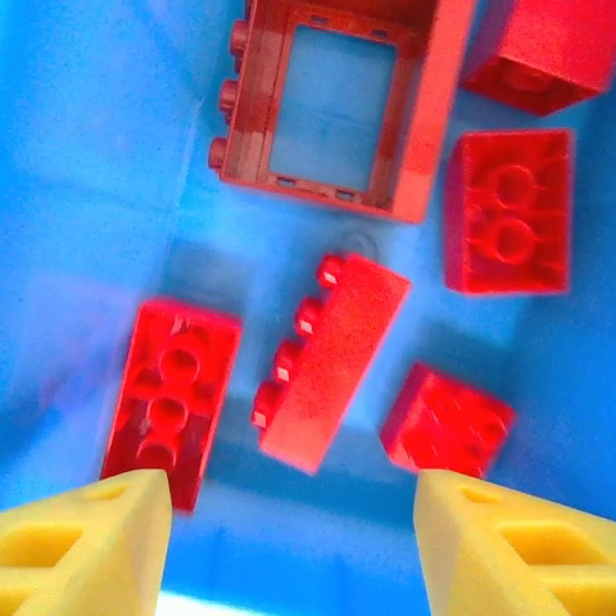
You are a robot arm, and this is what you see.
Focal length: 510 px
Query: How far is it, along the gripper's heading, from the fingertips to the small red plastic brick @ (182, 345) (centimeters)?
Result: About 6.1 cm, forward only.
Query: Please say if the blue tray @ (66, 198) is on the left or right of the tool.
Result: Pretty sure it's left.
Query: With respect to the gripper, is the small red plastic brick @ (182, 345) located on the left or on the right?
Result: My answer: left.
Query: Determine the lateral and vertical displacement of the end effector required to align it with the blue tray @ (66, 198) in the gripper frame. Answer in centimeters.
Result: Go 4.0 cm left and 5.1 cm up.
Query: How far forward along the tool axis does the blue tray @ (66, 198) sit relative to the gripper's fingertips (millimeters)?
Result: Close to 18 mm.
